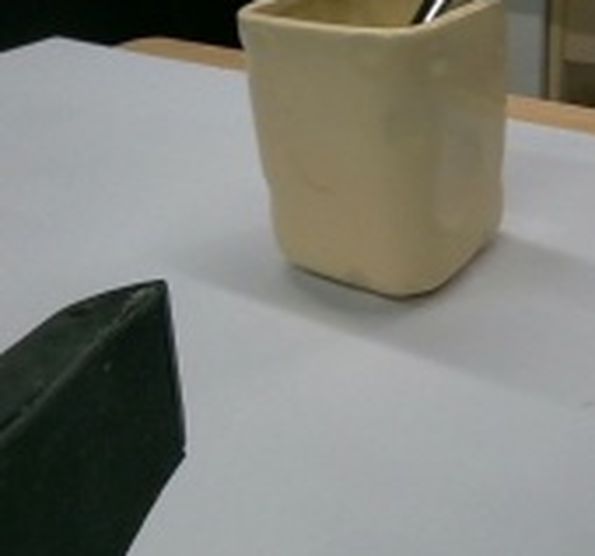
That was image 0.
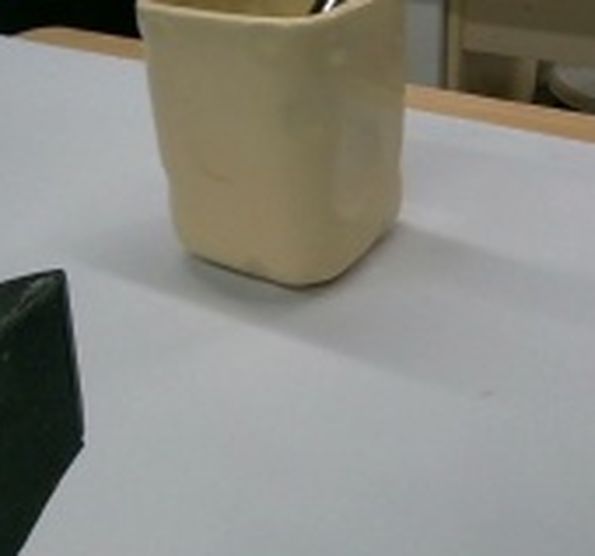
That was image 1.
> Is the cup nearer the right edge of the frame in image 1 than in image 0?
no
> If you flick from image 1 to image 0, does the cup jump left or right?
right
